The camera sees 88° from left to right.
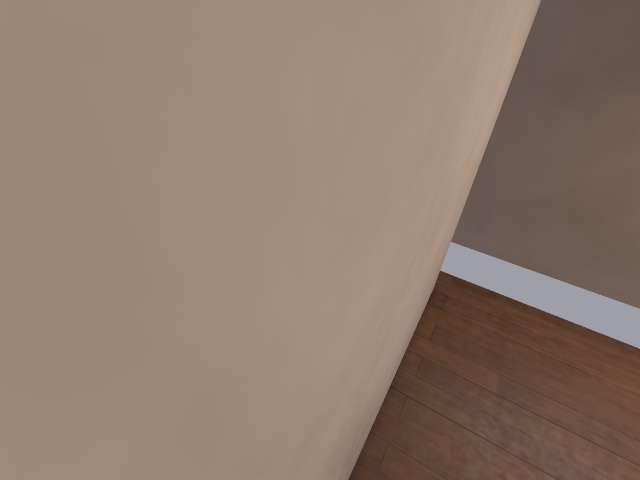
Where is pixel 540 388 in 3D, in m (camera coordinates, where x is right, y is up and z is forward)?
(1.213, -0.817, 1.837)

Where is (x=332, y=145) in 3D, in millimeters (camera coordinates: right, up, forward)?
(6, 46, 162)

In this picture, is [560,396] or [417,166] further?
[560,396]

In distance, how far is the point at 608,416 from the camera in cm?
173.2

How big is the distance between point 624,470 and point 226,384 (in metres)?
2.269

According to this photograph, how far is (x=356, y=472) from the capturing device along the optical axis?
155.2cm

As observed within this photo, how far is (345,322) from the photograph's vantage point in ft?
1.062

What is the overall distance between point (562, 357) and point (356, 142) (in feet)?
7.850

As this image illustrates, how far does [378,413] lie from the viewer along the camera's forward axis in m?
1.740

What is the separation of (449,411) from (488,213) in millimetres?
1360

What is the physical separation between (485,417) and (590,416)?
1.795 ft

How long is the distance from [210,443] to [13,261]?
0.452 feet

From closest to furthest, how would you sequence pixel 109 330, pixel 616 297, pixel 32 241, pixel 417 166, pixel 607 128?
pixel 32 241, pixel 109 330, pixel 417 166, pixel 607 128, pixel 616 297

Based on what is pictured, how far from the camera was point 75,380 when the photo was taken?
84 millimetres

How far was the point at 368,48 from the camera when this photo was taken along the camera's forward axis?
0.158m

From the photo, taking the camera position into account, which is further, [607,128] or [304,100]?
[607,128]

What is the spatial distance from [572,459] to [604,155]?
1568 millimetres

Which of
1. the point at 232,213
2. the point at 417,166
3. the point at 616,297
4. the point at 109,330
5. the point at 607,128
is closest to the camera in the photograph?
the point at 109,330

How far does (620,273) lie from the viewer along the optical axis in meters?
2.152

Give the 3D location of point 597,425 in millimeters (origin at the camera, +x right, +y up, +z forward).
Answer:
(1414, -945, 1701)

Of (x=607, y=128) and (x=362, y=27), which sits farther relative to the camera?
(x=607, y=128)

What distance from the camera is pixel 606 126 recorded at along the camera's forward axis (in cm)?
174.9

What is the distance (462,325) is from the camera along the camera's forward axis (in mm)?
2125
